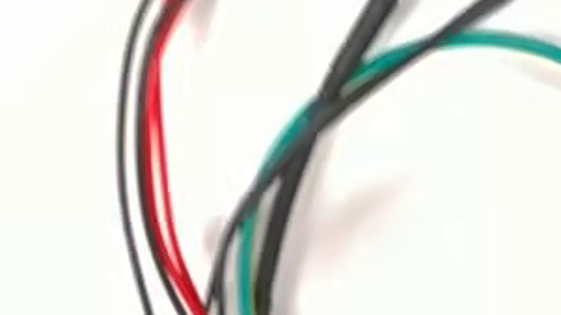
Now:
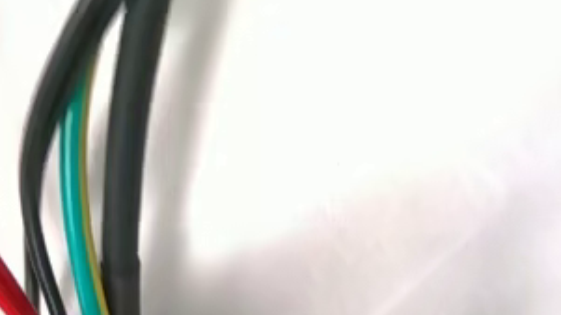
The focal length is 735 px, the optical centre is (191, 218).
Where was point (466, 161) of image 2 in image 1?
[453, 256]
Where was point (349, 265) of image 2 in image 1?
[389, 311]
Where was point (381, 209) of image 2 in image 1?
[407, 280]
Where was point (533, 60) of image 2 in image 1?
[487, 207]
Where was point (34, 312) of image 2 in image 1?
out of view
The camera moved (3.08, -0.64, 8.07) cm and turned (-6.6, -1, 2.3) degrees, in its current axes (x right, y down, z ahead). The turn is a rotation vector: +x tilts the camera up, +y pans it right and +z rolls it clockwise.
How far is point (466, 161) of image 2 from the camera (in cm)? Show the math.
In image 1: (453, 256)
Lens distortion: small
With the camera's turn undone = (453, 256) rotated by (6.6, 1, -2.3) degrees = (468, 160)
Shift in x = 468 − 466 = 2 px, too small to triangulate
Depth ≈ 9.0 cm
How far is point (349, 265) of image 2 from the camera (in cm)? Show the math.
In image 1: (389, 311)
Lens distortion: small
With the camera's turn undone = (389, 311) rotated by (6.6, 1, -2.3) degrees = (403, 218)
Shift in x = 403 − 349 = 54 px
Pixels from centre = 403 − 191 = 212 px
Depth = (focal length × move right − pixels from centre × move ahead) ÷ shift = (735 × 3.08 − 212 × 8.07) ÷ 54 = (2263.8 − 1710.84) ÷ 54 = 552.96 ÷ 54 = 10.2 cm
